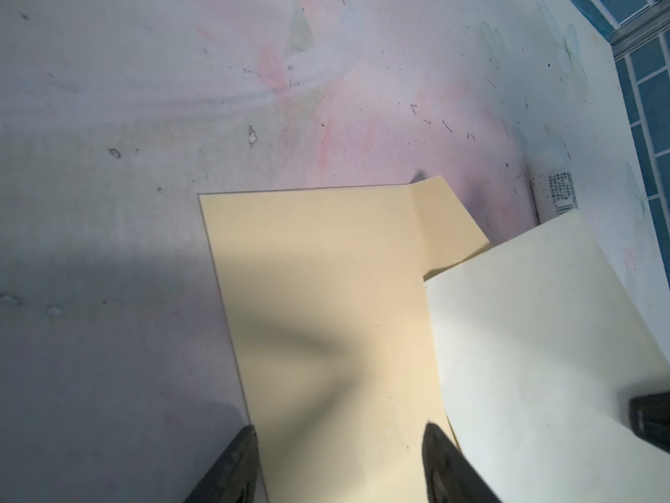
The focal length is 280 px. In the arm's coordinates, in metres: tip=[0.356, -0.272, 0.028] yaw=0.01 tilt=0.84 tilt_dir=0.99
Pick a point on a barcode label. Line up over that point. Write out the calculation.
Barcode label: pixel (558, 196)
Spot straight below the gripper: (308, 423)
Offset right in the image ≈ 0.197 m
Offset up in the image ≈ 0.128 m
Image right, in the arm's axes = (cos(yaw), sin(yaw)) = (cos(0.01), sin(0.01)) = (1.000, 0.010)
Image up, in the arm's axes = (-sin(yaw), cos(yaw)) = (-0.010, 1.000)
Move = offset right · image right + offset up · image up = 0.197 · (1.000, 0.010) + 0.128 · (-0.010, 1.000) = (0.196, 0.130) m
New position = tip + move = (0.356, -0.272) + (0.196, 0.130) = (0.552, -0.142) m
Distance to move = √(0.196² + 0.130²) = 0.235 m
Lined up before moving (within 0.02 m)? 0.235 ≥ 0.02, so no
